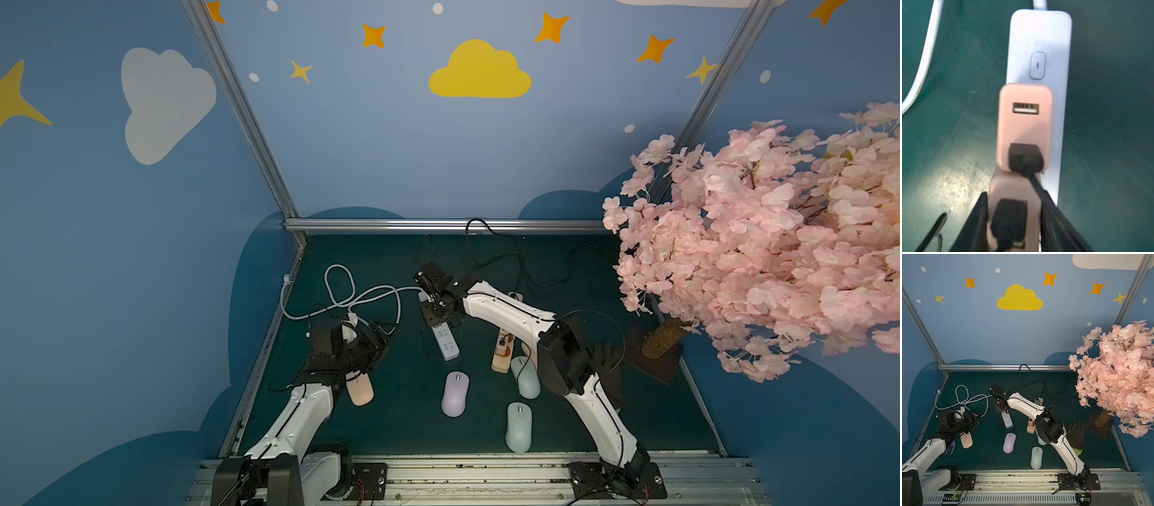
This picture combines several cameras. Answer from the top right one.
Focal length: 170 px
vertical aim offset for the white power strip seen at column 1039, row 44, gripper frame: 0.07 meters up
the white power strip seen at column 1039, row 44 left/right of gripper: right
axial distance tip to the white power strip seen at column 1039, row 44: 0.07 meters
